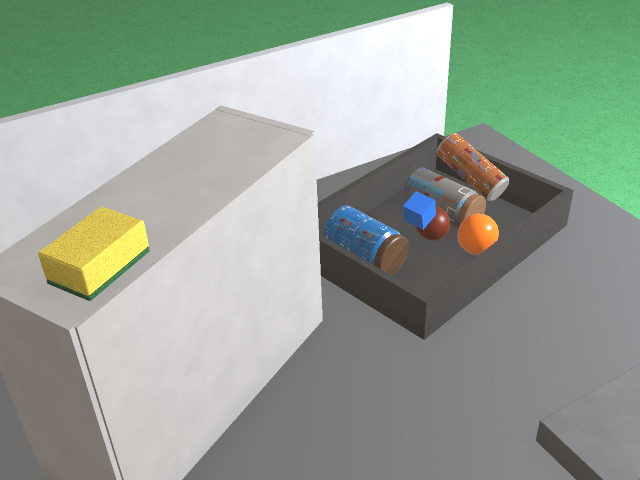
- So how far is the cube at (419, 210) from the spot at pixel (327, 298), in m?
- 0.21 m.
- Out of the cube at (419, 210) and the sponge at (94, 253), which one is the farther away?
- The cube.
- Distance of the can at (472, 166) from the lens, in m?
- 1.34 m.
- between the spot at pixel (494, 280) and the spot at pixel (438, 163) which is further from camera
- The spot at pixel (438, 163).
